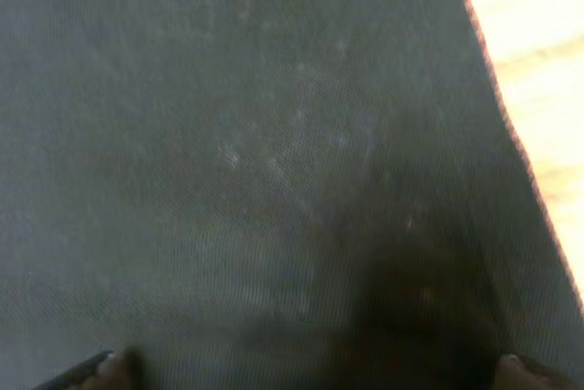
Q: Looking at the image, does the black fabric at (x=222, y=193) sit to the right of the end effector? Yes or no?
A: No.
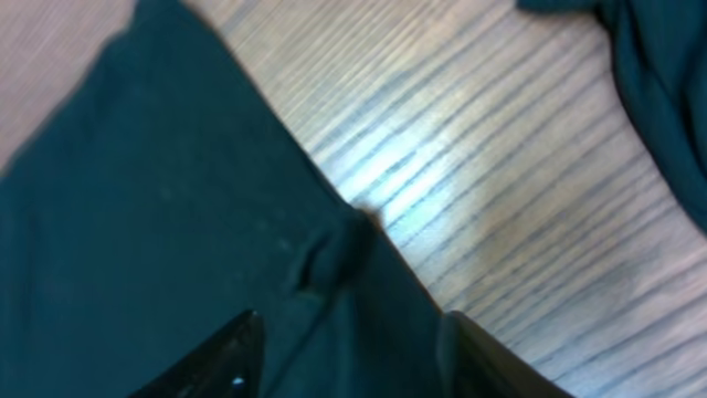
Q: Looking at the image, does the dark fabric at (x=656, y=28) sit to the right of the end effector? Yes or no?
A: Yes.
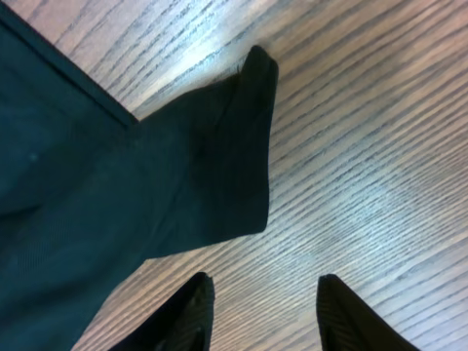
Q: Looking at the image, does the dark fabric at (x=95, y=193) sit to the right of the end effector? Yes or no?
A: No.
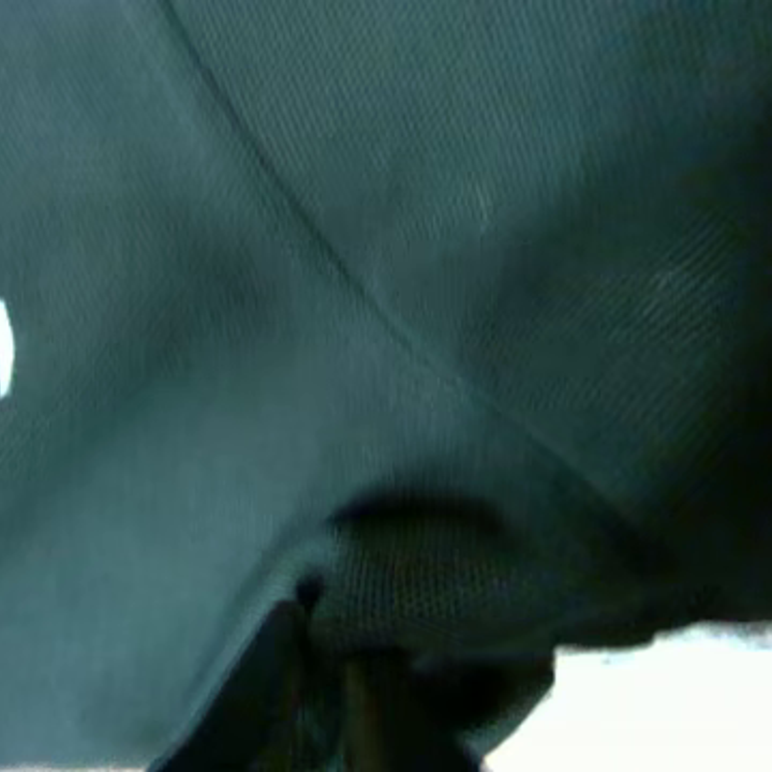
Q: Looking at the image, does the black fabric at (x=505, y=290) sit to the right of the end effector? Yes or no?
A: Yes.
